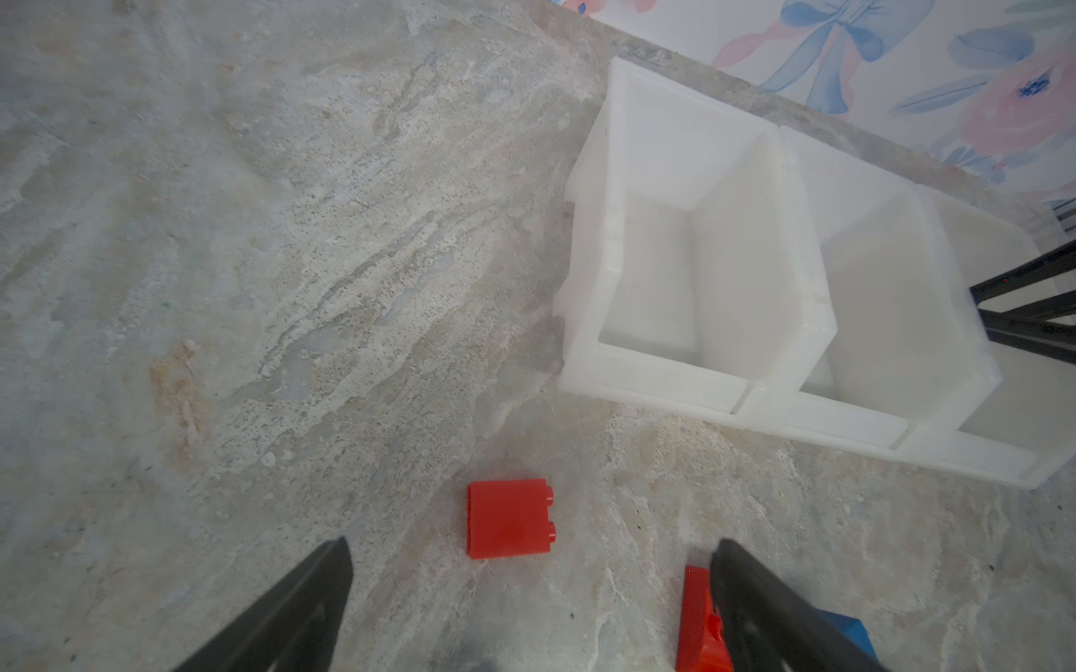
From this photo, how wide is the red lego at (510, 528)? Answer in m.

0.039 m

